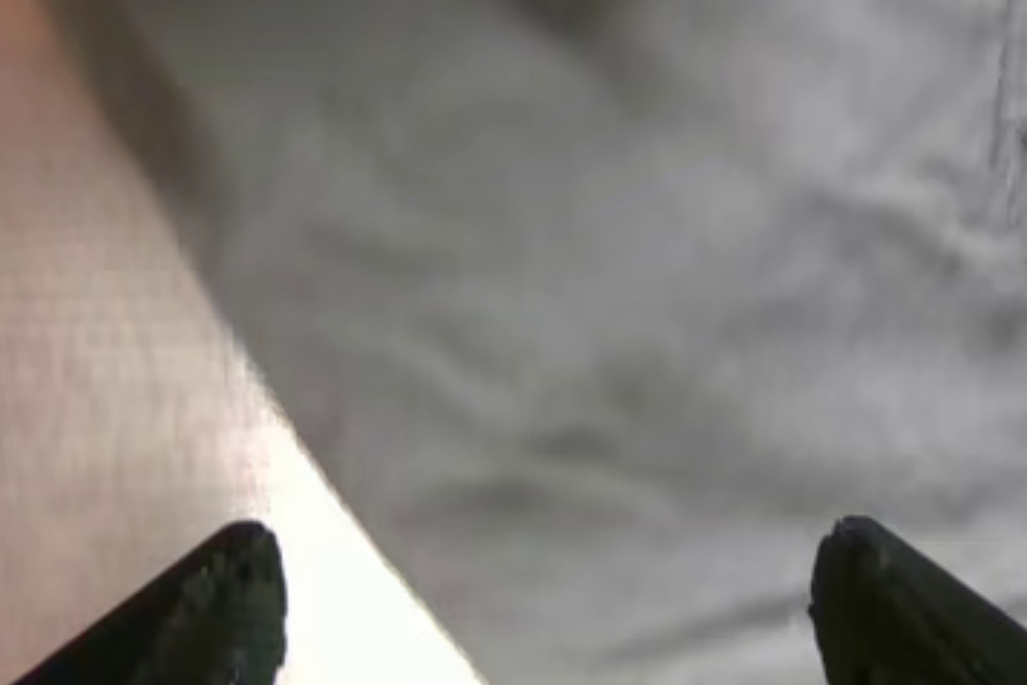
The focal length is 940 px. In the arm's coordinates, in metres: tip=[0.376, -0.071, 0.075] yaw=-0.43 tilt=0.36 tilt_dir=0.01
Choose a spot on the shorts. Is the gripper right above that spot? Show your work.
Shorts: pixel (781, 237)
Where the gripper would land: (401, 286)
Gap right in the image ≈ 0.079 m
Gap up in the image ≈ 0.002 m
Image right, in the arm's axes = (cos(yaw), sin(yaw)) = (cos(-0.43), sin(-0.43)) = (0.909, -0.417)
Image up, in the arm's axes = (-sin(yaw), cos(yaw)) = (0.417, 0.909)
Move = gap right × image right + gap up × image up = 0.079 × (0.909, -0.417) + 0.002 × (0.417, 0.909) = (0.073, -0.031) m
Goal = tip + move = (0.376, -0.071) + (0.073, -0.031) = (0.449, -0.102) m
Length of the move = √(0.073² + (-0.031)²) = 0.079 m
Lined up (within 0.02 m)? 0.079 ≥ 0.02, so no
